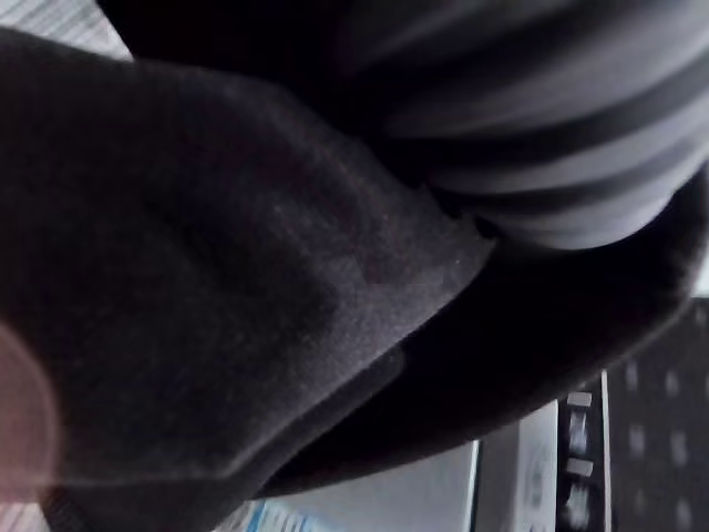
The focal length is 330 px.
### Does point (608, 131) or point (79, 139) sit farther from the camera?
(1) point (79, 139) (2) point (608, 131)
2

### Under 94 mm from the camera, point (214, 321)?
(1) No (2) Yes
2

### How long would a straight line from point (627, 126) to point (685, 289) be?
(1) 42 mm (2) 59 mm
1

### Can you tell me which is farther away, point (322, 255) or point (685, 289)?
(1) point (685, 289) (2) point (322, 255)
1

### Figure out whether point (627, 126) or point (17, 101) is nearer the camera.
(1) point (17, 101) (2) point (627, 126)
1

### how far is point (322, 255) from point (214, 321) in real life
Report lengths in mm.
20 mm.

